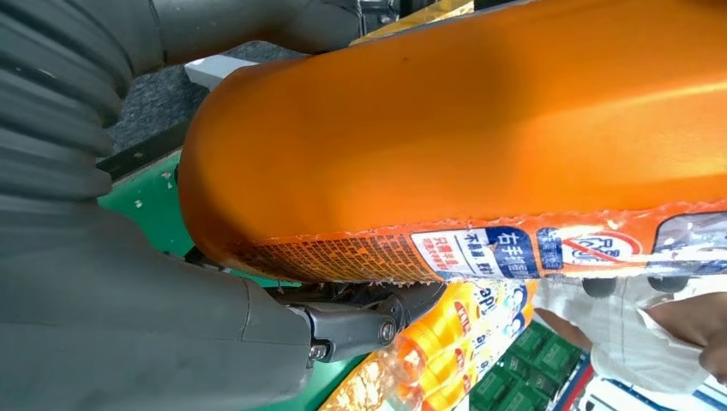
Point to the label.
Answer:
(480, 248)

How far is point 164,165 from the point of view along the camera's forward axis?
225 millimetres
